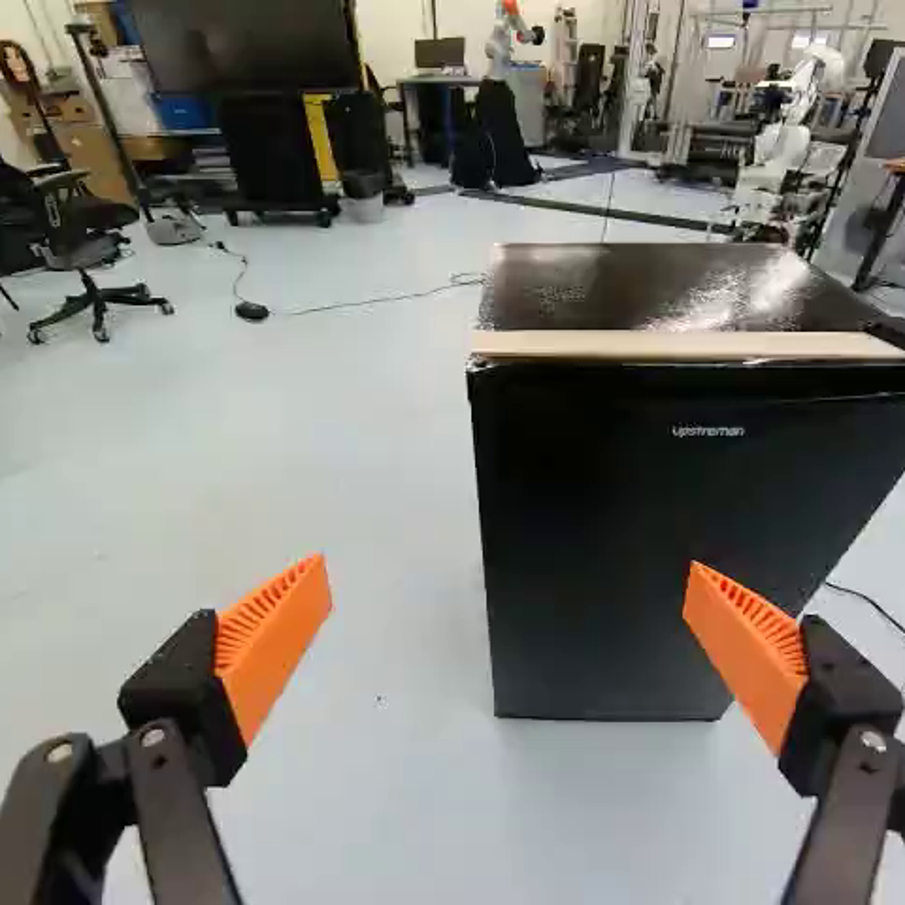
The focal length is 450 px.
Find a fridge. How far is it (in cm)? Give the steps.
Pixel: (662, 528)
Opposite edges: (477, 482), (896, 482)
Apparent size = 896 - 477 = 419 px
Actual size ~ 46.2 cm
Depth = focal length * actual size / apparent size = 450 * 46.2 / 419 = 49.6 cm
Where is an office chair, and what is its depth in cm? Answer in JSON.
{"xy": [89, 255], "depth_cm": 195.7}
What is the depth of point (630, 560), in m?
0.583
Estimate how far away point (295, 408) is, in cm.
176.5
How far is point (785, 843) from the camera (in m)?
0.763
